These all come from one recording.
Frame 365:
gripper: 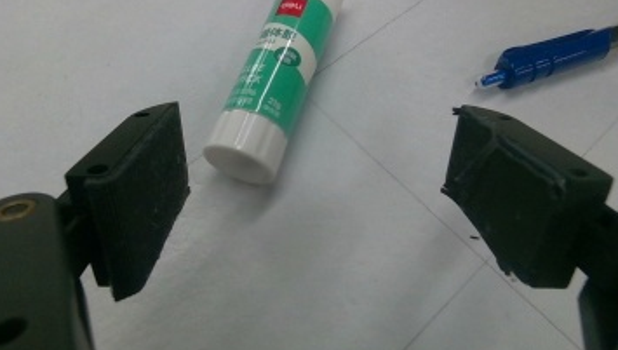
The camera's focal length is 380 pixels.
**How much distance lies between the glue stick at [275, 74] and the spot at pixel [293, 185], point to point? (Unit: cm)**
3.9

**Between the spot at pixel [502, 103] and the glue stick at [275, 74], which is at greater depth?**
spot at pixel [502, 103]

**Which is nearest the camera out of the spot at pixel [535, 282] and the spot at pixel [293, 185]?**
spot at pixel [535, 282]

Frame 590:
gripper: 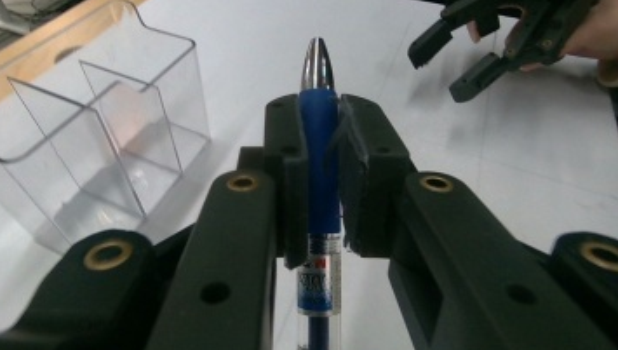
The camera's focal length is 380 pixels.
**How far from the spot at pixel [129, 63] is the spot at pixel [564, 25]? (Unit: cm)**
30.7

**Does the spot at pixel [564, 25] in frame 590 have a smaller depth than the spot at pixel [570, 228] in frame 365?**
No.

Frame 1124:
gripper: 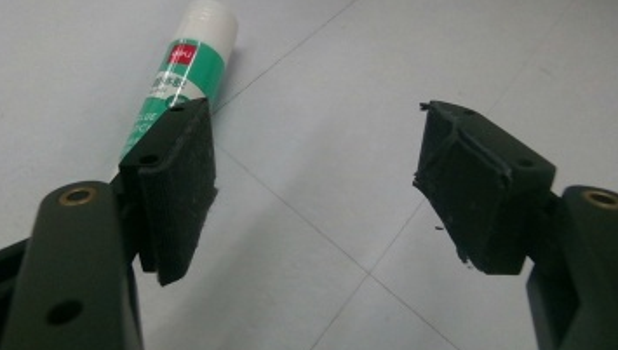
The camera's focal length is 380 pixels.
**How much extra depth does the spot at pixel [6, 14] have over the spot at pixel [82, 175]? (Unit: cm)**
3.2

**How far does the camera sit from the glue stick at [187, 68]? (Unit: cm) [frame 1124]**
14.3

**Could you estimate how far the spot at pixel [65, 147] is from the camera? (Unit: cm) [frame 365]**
13.9

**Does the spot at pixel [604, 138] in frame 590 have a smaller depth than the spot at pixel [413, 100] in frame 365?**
No.

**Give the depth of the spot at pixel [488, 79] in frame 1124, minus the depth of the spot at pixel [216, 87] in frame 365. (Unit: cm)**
3.8

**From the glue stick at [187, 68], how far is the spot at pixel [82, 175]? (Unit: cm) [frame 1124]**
5.9

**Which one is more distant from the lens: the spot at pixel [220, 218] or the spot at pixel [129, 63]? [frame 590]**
spot at pixel [129, 63]

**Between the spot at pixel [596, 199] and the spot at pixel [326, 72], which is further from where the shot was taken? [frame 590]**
spot at pixel [596, 199]

